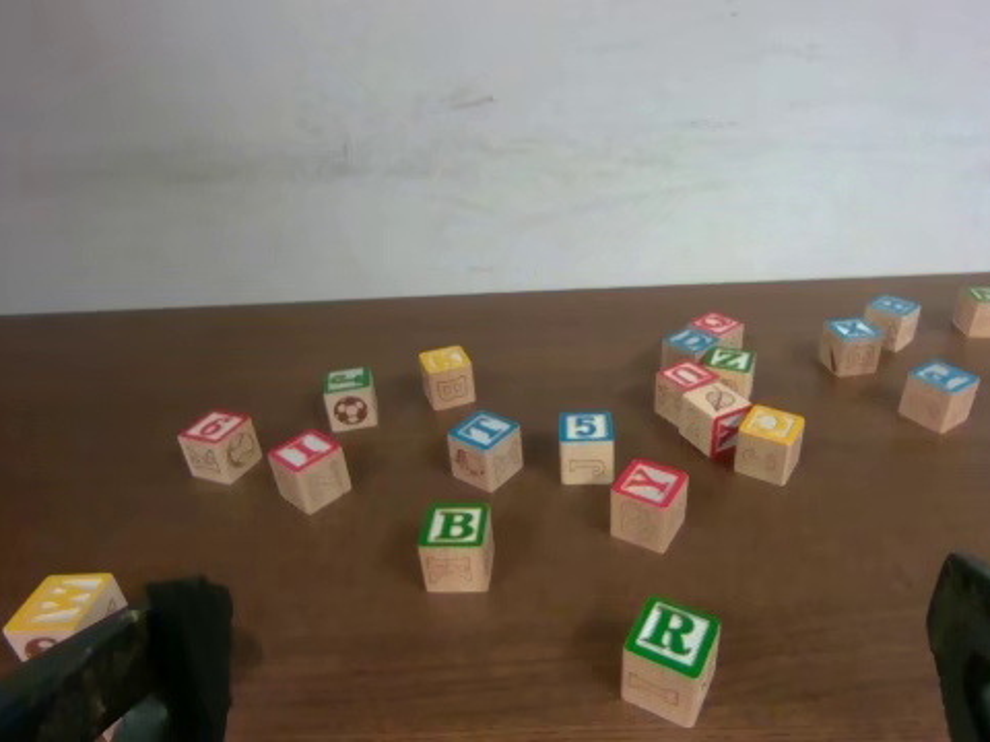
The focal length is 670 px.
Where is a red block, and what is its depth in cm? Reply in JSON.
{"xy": [650, 506], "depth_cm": 32.2}
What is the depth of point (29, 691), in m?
0.062
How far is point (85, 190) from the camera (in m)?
0.571
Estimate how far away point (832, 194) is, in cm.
58.9
